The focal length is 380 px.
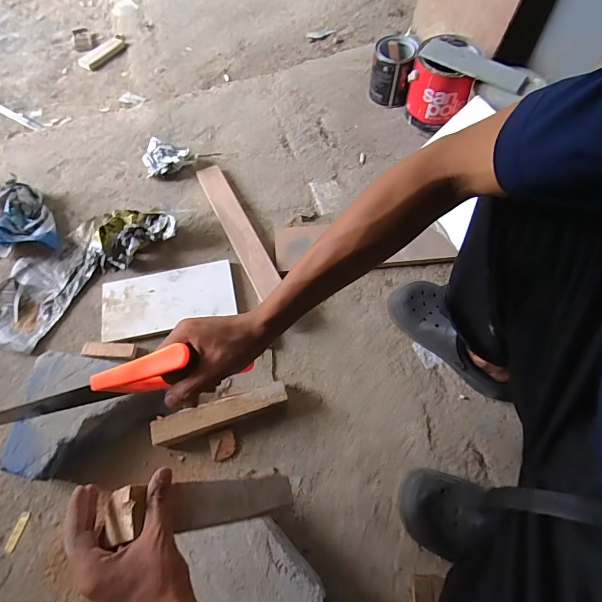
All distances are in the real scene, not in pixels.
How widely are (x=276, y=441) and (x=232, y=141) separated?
0.758m

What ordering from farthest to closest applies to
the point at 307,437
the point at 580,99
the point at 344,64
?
1. the point at 344,64
2. the point at 307,437
3. the point at 580,99

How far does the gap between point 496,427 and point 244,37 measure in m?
1.331

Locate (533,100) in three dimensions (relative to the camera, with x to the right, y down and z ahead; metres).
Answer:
(0.182, -0.157, 0.295)

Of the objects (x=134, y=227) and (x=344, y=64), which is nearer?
(x=134, y=227)

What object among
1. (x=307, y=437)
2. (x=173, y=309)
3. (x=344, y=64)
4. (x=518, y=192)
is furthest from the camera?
(x=344, y=64)

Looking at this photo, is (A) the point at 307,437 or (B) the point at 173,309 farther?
(B) the point at 173,309

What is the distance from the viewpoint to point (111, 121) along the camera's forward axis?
1.030m

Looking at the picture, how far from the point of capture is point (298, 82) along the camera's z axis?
108.6 cm

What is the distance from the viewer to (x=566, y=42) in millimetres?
961

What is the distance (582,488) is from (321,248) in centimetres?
35.8

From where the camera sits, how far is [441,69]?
2.821 feet

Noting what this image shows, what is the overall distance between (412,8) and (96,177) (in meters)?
1.225

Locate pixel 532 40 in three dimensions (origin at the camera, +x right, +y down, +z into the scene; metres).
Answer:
(0.586, -0.660, 0.955)

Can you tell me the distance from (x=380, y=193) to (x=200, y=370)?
242 mm

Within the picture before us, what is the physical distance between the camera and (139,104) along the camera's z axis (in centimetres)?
107.4

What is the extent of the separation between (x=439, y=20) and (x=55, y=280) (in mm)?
1242

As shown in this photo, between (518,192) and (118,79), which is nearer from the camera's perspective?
(518,192)

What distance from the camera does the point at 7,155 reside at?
0.974 metres

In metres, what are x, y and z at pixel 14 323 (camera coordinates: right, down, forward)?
(-0.586, 0.047, 0.770)

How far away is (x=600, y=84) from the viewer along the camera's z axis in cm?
25.6

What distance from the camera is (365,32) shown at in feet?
4.138

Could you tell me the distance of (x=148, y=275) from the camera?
80.9 cm
